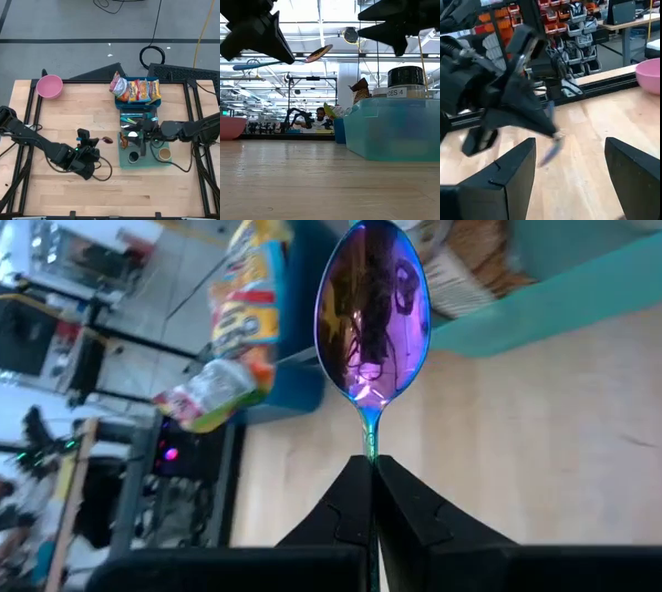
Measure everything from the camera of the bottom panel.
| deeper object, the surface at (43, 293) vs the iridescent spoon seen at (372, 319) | the surface at (43, 293) |
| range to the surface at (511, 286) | 0.18 metres |
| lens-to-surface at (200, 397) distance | 0.38 metres |
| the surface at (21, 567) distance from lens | 2.30 metres |
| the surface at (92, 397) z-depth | 2.66 metres |
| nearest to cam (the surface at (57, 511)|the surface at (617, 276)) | the surface at (617, 276) |
